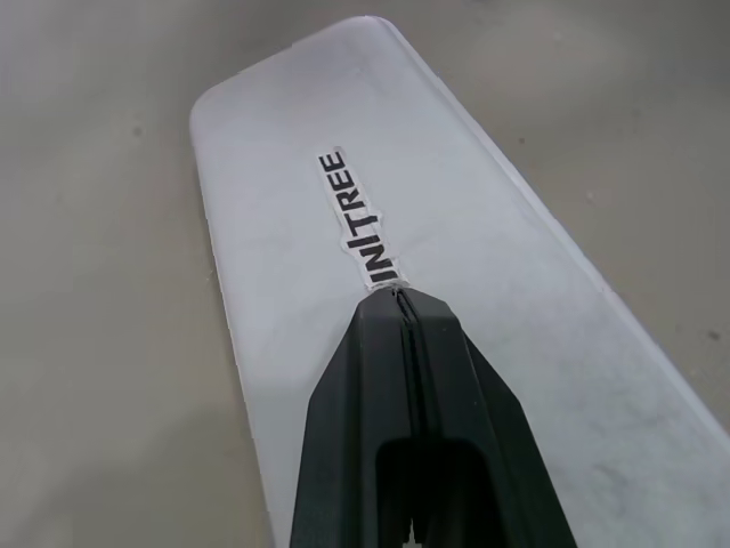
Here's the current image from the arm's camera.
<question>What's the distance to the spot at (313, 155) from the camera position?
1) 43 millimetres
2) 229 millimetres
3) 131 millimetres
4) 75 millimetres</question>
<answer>3</answer>
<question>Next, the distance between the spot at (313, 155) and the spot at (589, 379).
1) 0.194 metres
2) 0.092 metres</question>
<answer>2</answer>
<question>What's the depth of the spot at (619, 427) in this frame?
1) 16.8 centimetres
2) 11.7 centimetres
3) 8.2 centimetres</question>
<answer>3</answer>
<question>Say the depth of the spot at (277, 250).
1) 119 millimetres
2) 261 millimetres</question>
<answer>1</answer>
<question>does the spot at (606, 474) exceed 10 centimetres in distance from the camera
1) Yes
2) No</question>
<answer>2</answer>
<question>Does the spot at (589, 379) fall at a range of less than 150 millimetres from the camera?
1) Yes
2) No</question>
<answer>1</answer>
